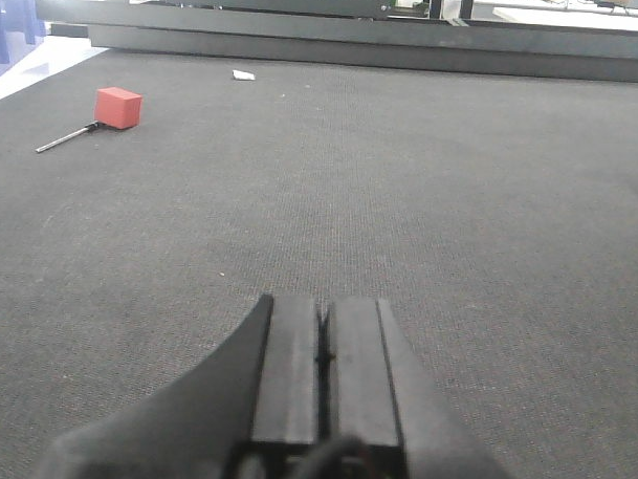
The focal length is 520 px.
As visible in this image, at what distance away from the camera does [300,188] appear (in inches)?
18.69

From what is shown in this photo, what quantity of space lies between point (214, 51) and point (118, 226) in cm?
69.0

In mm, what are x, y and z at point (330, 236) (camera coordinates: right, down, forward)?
(9, -2, 399)

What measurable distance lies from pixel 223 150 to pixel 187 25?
22.27 inches

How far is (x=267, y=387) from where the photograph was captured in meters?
0.083

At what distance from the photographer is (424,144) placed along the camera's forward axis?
1.963 ft

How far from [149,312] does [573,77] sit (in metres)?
1.002

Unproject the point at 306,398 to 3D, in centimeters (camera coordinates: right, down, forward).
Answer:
(-0.2, 2.5, 8.2)

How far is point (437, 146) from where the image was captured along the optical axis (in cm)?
59.7

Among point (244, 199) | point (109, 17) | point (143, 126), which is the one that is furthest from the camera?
point (109, 17)

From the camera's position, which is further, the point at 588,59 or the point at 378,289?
the point at 588,59

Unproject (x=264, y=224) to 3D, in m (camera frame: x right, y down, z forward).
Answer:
(-0.043, -0.012, 0.409)

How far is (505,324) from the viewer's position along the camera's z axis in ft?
1.056

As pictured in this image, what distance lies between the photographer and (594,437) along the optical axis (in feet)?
0.827

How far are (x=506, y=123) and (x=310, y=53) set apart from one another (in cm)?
46.0

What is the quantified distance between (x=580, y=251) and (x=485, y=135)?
0.267 meters

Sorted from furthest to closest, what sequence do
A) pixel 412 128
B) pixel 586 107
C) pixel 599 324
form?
pixel 586 107, pixel 412 128, pixel 599 324

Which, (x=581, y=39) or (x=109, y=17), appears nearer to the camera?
(x=109, y=17)

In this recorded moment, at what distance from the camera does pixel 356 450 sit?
0.073 metres

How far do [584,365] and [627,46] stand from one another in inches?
38.21

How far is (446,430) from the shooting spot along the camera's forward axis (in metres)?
0.075

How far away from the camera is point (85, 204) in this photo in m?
0.418

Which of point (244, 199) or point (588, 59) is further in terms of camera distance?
point (588, 59)
